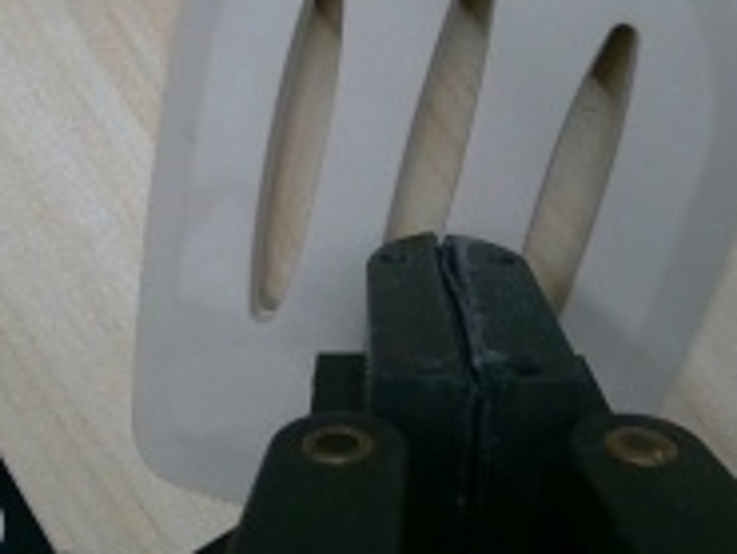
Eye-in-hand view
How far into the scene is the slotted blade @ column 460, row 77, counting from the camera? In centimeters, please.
11.7 centimetres from the camera.
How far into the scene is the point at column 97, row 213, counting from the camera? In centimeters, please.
12.2 centimetres from the camera.
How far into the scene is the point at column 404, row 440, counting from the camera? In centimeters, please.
7.5 centimetres from the camera.
